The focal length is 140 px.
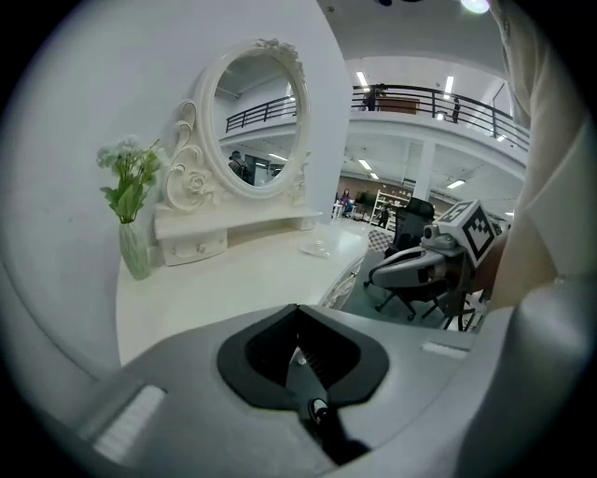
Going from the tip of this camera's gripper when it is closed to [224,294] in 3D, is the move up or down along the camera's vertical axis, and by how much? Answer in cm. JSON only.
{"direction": "down", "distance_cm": 6.5}

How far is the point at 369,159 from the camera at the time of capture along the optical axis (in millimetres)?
4009

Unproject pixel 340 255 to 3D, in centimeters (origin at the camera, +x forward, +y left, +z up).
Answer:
(53.4, -16.2, -7.0)

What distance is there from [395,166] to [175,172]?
5.365 metres

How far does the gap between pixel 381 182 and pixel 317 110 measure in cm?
475.0

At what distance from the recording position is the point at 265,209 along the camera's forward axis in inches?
24.24

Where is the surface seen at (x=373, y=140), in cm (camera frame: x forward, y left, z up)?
(291.0, -188.3, 248.1)

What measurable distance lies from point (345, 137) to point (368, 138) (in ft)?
8.867

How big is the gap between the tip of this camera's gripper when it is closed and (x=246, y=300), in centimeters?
20.3

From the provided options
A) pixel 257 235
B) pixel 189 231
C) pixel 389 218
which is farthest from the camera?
pixel 389 218

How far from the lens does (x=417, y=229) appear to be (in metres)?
1.354

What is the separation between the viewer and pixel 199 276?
0.929 ft

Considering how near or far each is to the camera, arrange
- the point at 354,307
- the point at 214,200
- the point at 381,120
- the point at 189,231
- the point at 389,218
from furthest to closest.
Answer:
the point at 389,218 → the point at 381,120 → the point at 354,307 → the point at 214,200 → the point at 189,231

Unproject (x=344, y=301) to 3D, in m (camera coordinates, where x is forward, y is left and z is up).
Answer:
(0.940, -0.326, -0.461)

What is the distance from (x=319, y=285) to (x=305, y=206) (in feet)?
1.988

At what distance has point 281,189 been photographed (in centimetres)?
66.9

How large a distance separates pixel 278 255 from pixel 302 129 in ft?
2.208

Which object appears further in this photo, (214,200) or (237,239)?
(237,239)

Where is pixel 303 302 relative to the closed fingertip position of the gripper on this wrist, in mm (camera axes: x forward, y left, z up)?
(173, 0, -86)

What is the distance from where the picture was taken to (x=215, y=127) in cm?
33.0

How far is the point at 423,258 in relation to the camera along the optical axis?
0.532ft

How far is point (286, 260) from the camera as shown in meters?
0.434

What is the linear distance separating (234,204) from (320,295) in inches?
17.06

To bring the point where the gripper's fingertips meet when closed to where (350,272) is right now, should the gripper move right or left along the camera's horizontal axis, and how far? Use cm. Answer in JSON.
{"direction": "right", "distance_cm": 20.1}

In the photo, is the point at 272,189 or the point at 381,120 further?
the point at 381,120

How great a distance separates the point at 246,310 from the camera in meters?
0.238

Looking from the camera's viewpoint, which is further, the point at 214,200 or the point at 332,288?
the point at 214,200
